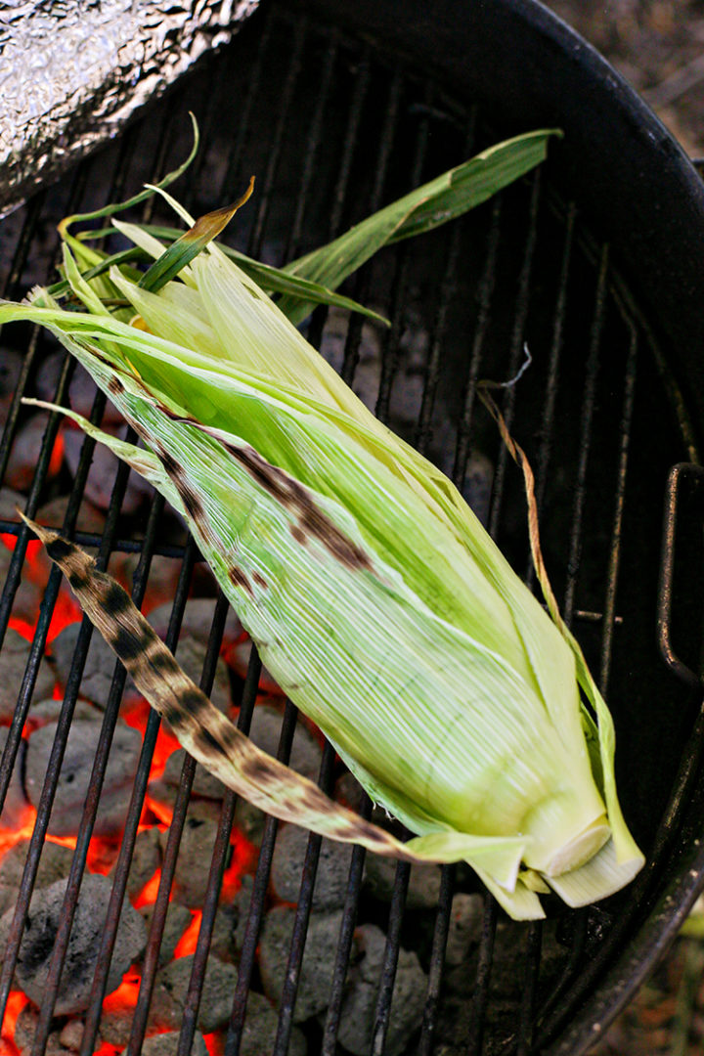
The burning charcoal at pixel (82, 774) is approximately 4.9 cm in width.
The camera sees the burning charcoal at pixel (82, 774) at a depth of 42.2 cm.
